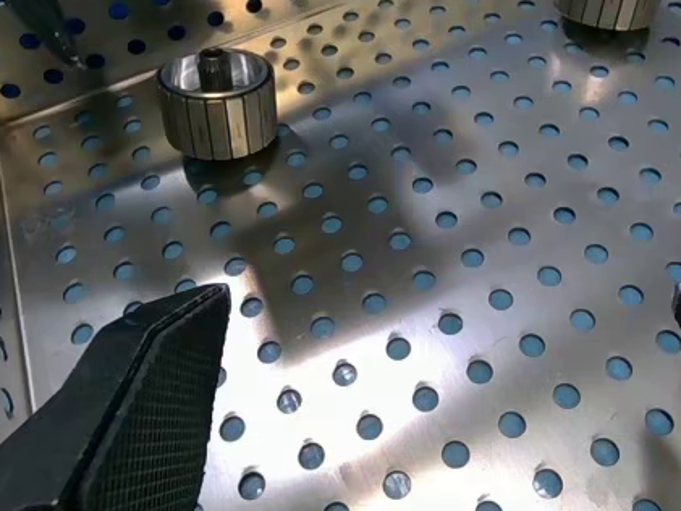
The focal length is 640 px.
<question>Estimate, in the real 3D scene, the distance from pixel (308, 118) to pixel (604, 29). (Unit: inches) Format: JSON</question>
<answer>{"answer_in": 4.4}</answer>
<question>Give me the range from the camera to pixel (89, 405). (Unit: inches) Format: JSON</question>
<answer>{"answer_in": 2.7}</answer>
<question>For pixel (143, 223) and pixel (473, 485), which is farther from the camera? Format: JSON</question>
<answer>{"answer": "pixel (143, 223)"}</answer>
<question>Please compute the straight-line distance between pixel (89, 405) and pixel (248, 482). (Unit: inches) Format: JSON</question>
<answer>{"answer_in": 3.4}</answer>
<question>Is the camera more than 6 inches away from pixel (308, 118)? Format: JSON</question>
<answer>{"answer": true}</answer>
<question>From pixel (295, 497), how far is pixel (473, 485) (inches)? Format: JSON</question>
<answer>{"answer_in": 1.5}</answer>
